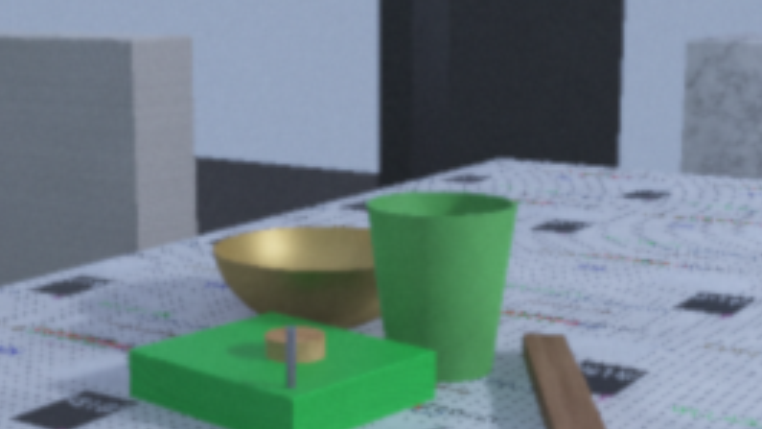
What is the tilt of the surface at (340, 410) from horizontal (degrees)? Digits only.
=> 90
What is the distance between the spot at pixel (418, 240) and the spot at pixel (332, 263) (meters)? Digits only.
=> 0.233
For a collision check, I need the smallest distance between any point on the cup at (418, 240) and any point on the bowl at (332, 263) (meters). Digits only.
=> 0.023
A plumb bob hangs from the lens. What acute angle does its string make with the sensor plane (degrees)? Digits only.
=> 10
